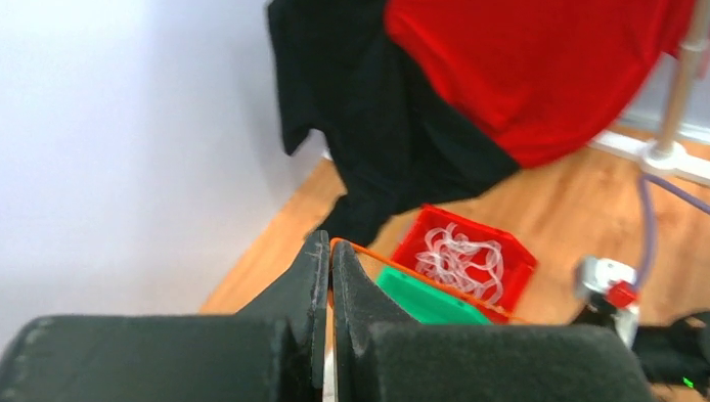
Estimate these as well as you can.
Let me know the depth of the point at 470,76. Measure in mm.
Approximately 699 millimeters
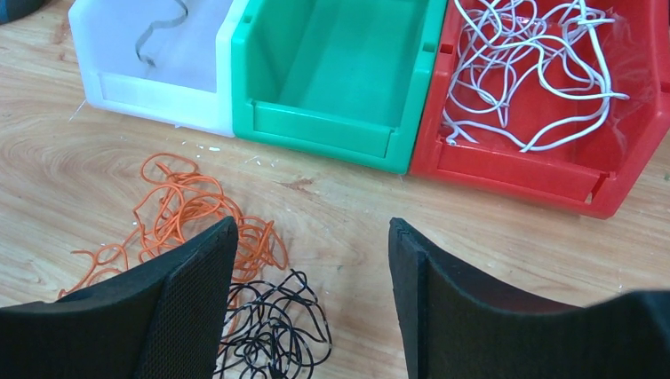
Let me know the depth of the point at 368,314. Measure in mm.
Approximately 242 millimeters
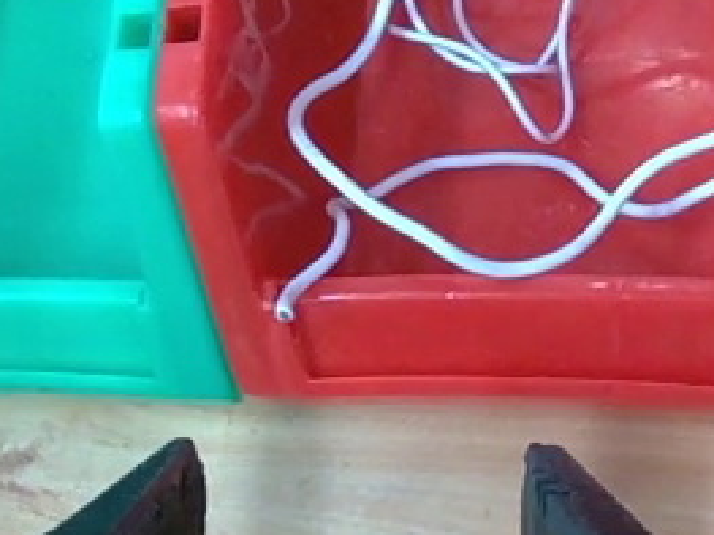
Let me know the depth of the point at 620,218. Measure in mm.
Approximately 246 millimeters
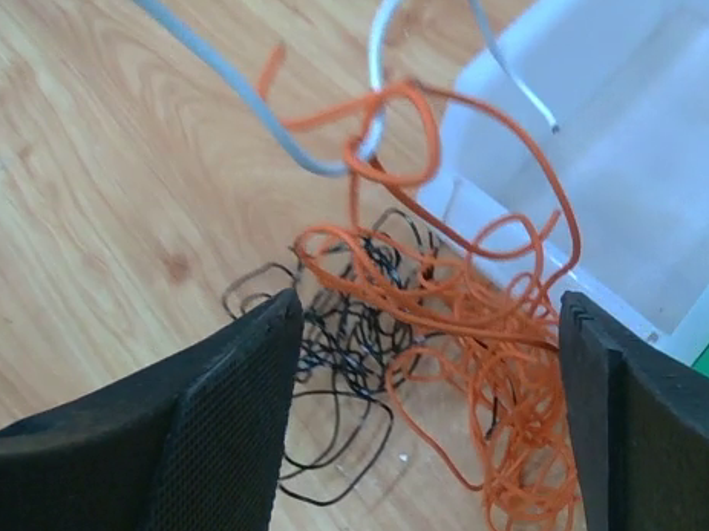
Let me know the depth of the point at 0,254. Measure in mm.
Approximately 369 millimeters
